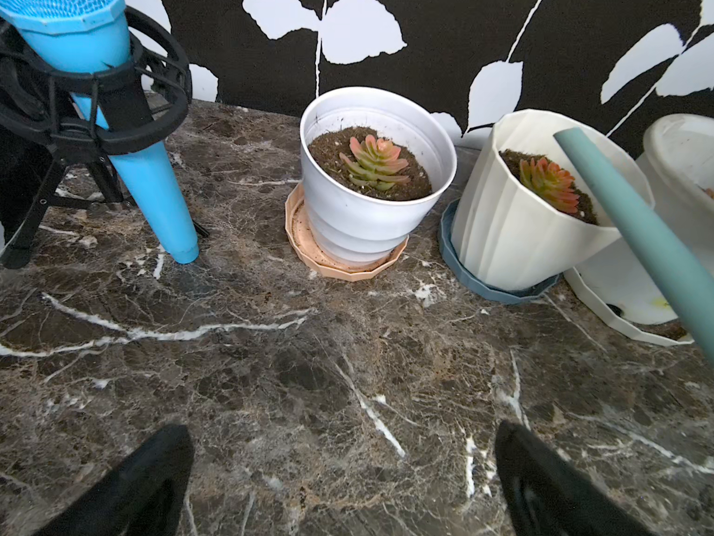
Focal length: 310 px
**So is the spot at pixel x=98, y=522 further from the camera than 12 centimetres, would you say?**
no

**Tell me which of the spot at pixel x=127, y=152 and the spot at pixel x=94, y=42 sits nearer to the lens.**
the spot at pixel x=94, y=42

**Between the spot at pixel x=62, y=207 and the spot at pixel x=0, y=65, which is further from where the shot was taken?**
the spot at pixel x=62, y=207

